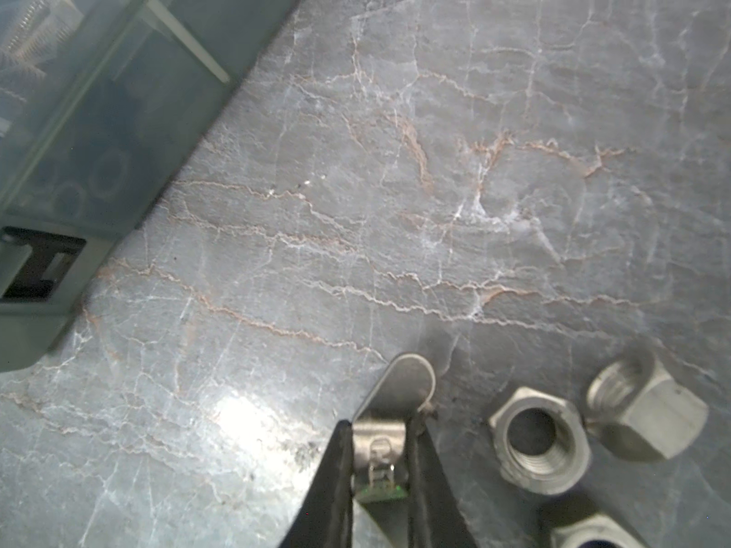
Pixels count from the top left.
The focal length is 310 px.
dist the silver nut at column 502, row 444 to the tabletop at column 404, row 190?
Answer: 3.3 inches
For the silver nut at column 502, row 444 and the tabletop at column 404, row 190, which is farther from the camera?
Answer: the tabletop
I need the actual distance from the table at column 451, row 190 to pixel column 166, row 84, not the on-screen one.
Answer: 4.4 inches
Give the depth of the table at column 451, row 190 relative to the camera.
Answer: 4.3 inches
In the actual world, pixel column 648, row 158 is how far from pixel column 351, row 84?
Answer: 4.3 inches
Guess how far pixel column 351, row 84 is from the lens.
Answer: 5.0 inches
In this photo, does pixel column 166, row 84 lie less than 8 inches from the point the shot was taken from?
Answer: yes
